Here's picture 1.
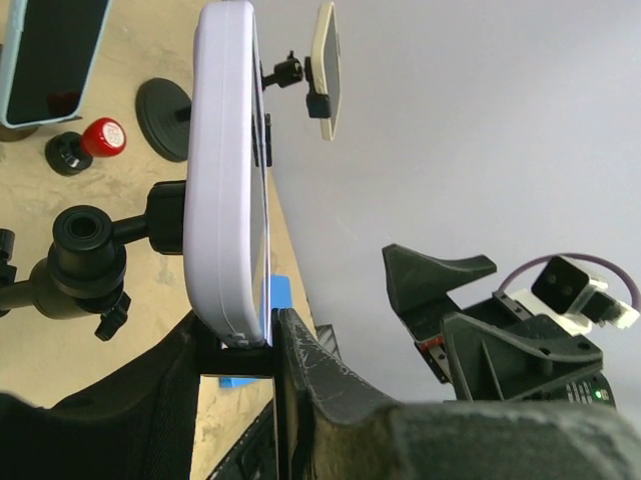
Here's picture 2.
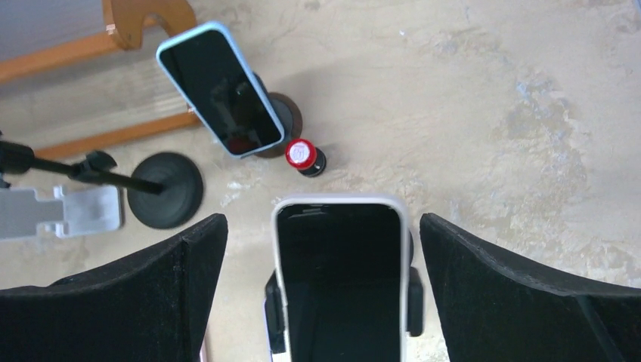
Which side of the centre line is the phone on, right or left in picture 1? left
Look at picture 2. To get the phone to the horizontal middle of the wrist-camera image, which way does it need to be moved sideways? right
